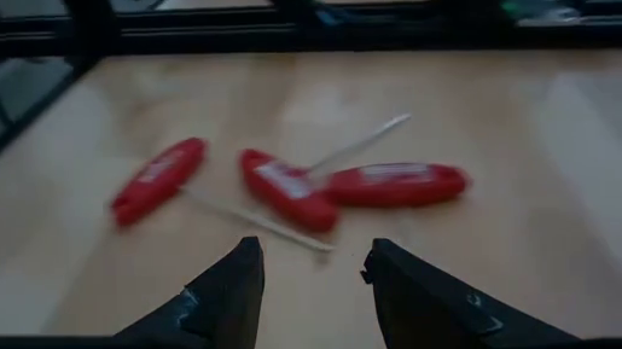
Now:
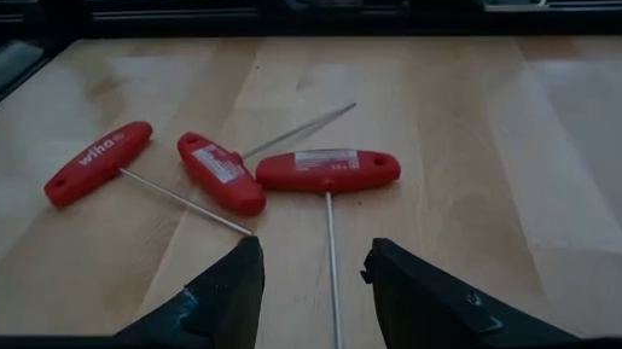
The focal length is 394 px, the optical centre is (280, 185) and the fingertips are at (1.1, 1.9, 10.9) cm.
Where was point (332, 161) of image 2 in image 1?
[402, 175]
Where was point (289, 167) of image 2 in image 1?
[358, 181]
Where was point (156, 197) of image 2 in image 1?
[220, 214]
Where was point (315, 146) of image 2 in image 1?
[375, 161]
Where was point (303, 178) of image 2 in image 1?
[374, 192]
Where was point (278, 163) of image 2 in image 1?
[346, 178]
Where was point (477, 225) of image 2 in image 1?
[554, 236]
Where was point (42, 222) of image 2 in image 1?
[109, 240]
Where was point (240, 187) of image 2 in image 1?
[311, 203]
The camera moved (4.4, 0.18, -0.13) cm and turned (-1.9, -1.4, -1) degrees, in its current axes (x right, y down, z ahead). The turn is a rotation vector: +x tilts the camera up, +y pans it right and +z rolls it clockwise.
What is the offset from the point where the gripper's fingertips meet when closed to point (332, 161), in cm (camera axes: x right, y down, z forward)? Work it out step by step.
Same point in image 1: (402, 175)
Lens distortion: small
With the camera's turn undone = (402, 175) rotated by (1.9, 1.4, 1) degrees = (413, 164)
Parallax in x = 413 − 332 = 81 px
Pixels from centre = 413 − 280 = 133 px
Depth = (focal length × move right − pixels from centre × move ahead) ÷ parallax = (394 × 4.4 − 133 × (-0.13)) ÷ 81 = (1733.6 − (-17.29)) ÷ 81 = 1750.89 ÷ 81 = 21.6 cm
Right of the camera = (x − centre x) × depth ÷ focal length = (332 − 280) × 21.6 ÷ 394 = 2.9 cm
Down from the camera = (y − centre y) × depth ÷ focal length = (161 − 185) × 21.6 ÷ 394 = -1.3 cm
Offset = (right, down, depth) − fingertips = (2.9, -1.3, 21.6) − (1.1, 1.9, 10.9) = (1.8, -3.2, 10.7) cm
Between the fingers? no
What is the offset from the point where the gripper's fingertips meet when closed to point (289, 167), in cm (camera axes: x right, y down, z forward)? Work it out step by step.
Same point in image 1: (358, 181)
Lens distortion: small
With the camera's turn undone = (358, 181) rotated by (1.9, 1.4, 1) degrees = (368, 169)
Parallax in x = 368 − 289 = 79 px
Pixels from centre = 368 − 280 = 88 px
Depth = (focal length × move right − pixels from centre × move ahead) ÷ parallax = (394 × 4.4 − 88 × (-0.13)) ÷ 79 = (1733.6 − (-11.44)) ÷ 79 = 1745.04 ÷ 79 = 22.1 cm
Right of the camera = (x − centre x) × depth ÷ focal length = (289 − 280) × 22.1 ÷ 394 = 0.5 cm
Down from the camera = (y − centre y) × depth ÷ focal length = (167 − 185) × 22.1 ÷ 394 = -1.0 cm
Offset = (right, down, depth) − fingertips = (0.5, -1.0, 22.1) − (1.1, 1.9, 10.9) = (-0.6, -2.9, 11.2) cm
Between the fingers? no
